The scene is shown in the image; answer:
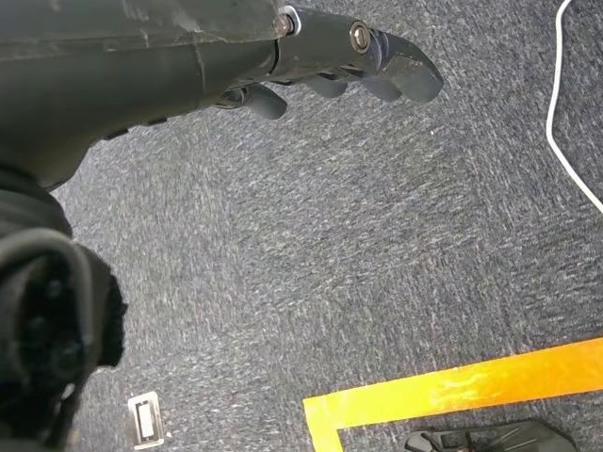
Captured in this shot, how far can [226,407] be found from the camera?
81.5 centimetres

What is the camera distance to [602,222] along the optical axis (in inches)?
17.95

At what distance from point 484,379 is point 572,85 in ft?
1.326

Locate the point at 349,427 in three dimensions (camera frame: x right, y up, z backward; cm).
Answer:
(7.8, -32.5, -64.8)

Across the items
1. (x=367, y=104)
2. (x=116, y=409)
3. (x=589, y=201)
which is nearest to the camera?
(x=589, y=201)

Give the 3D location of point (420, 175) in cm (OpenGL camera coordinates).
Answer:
(18.4, 7.7, -60.9)

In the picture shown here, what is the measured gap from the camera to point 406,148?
629 millimetres

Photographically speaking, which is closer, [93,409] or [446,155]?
[446,155]

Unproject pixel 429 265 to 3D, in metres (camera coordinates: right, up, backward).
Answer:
(0.190, -0.058, -0.588)

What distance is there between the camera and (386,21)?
67.1cm

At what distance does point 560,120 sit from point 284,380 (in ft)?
1.980

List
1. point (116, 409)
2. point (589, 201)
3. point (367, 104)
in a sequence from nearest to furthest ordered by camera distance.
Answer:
1. point (589, 201)
2. point (367, 104)
3. point (116, 409)

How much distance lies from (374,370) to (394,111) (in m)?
0.414

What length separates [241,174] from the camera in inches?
33.37

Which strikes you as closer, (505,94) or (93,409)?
(505,94)

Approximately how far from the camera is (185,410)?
88.4 centimetres

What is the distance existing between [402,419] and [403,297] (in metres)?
0.180

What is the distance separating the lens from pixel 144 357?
982 mm

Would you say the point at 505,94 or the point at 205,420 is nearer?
the point at 505,94

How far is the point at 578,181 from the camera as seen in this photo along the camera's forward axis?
0.475m

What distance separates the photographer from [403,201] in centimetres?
62.3

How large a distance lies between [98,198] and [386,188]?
34.74 inches

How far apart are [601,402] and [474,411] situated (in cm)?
15.2
